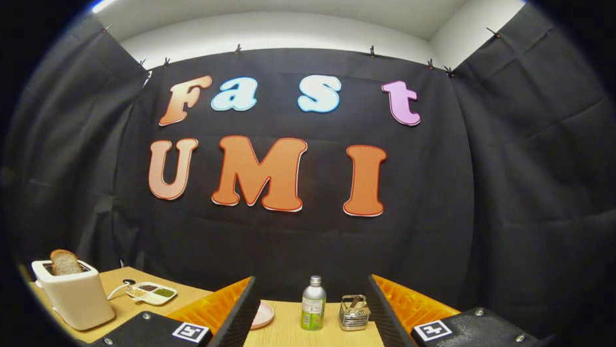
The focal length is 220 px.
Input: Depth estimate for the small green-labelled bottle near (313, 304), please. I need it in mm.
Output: Approximately 431 mm.
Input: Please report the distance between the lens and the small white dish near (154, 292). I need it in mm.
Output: Around 472 mm.
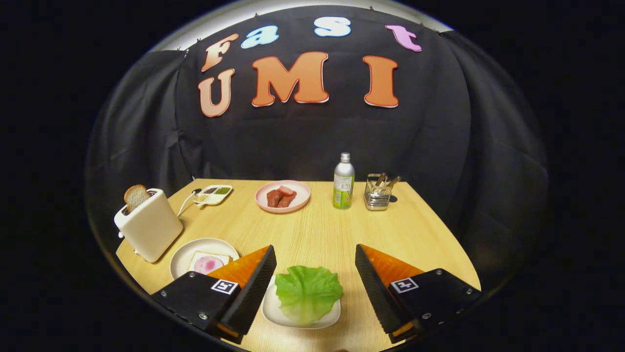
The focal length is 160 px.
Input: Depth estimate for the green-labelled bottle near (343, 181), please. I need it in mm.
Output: Approximately 448 mm.
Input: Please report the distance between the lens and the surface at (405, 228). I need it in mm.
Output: Around 389 mm.
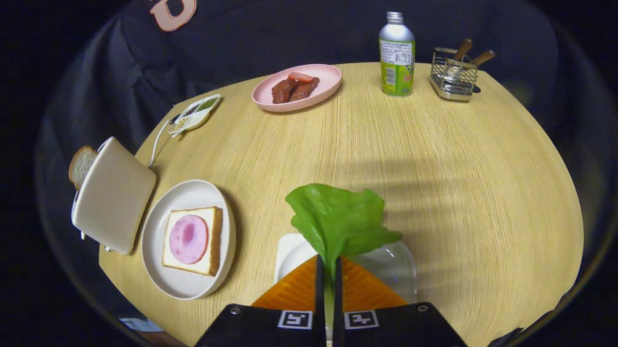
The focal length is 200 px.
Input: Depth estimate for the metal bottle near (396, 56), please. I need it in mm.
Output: Approximately 244 mm.
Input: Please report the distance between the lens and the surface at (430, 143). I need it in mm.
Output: Around 248 mm.
